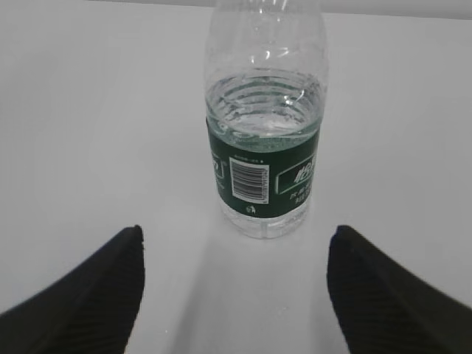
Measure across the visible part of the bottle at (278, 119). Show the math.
True span ≈ 5.7 cm
Endpoints: (206, 119), (321, 119)
Apparent span = 321 - 206 = 115 px
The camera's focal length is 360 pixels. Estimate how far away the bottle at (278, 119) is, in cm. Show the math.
Depth = focal length * true span / apparent span = 360 * 5.7 / 115 = 17.8 cm
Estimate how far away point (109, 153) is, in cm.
29.4
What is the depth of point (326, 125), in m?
0.307
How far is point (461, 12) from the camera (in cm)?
45.5
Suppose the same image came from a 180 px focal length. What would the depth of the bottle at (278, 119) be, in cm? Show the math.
Depth = focal length * true span / apparent span = 180 * 5.7 / 115 = 8.9 cm
